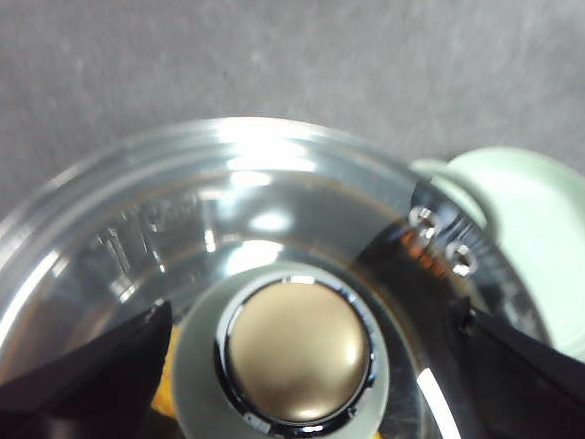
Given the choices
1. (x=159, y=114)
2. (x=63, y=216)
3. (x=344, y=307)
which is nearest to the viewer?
(x=344, y=307)

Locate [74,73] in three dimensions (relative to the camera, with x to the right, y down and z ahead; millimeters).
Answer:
(-187, -126, 401)

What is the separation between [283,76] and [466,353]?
36.9cm

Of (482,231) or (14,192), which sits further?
(14,192)

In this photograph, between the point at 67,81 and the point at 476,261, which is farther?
the point at 67,81

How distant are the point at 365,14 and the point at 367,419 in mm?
466

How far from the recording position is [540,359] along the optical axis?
3.58 inches

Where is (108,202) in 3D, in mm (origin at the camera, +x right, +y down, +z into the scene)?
(-84, -8, 212)

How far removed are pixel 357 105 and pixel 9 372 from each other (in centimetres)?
35.2

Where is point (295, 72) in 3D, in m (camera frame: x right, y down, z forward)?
(0.003, -0.143, 0.443)

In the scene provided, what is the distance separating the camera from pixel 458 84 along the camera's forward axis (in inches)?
18.63

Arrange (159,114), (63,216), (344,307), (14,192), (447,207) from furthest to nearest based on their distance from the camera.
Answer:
1. (159,114)
2. (14,192)
3. (447,207)
4. (63,216)
5. (344,307)

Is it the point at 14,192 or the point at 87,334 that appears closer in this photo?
the point at 87,334

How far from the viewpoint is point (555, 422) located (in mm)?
83

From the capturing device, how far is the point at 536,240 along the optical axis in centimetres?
39.3

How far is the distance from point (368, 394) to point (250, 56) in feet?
1.26

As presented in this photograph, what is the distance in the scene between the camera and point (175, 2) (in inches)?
18.19

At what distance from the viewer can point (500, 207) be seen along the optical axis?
0.40 metres

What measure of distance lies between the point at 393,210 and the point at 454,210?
3.1cm

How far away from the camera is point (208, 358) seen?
14.3cm

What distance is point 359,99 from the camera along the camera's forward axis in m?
0.44

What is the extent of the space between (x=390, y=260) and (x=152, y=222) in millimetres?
127

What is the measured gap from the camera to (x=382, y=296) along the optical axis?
25.9cm
